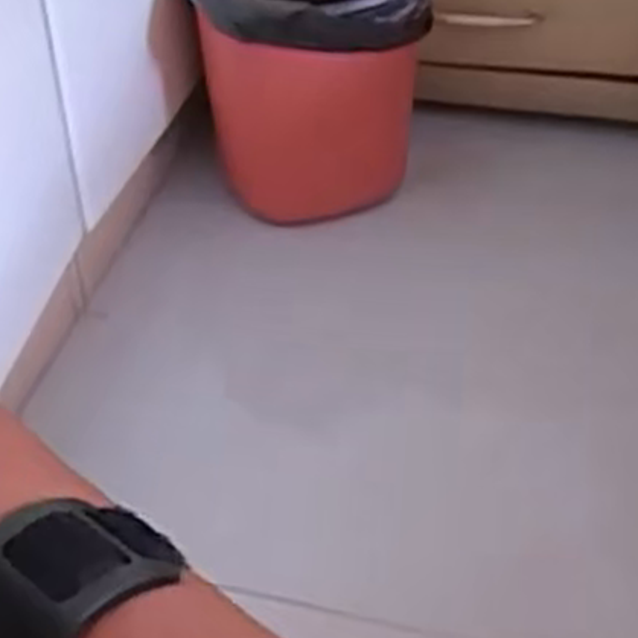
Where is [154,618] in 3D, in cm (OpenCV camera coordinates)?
(-3.3, 5.9, 24.5)

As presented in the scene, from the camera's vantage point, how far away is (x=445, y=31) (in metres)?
1.469

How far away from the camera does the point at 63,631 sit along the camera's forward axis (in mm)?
243

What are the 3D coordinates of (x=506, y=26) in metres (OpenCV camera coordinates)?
(0.231, -0.360, 1.444)

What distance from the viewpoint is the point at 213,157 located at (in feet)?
4.928

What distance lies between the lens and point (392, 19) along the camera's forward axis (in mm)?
1240

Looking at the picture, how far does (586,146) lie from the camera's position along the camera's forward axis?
5.008ft

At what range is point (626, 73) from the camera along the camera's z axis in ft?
4.706

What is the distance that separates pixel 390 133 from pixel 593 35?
281 mm

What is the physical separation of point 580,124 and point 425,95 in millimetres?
205

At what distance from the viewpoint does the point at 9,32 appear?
123.3cm

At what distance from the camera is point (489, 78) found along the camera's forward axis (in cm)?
150.9

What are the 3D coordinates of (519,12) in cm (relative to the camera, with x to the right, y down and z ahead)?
(24.6, -37.4, 143.3)

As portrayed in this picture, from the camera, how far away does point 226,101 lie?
1372 mm
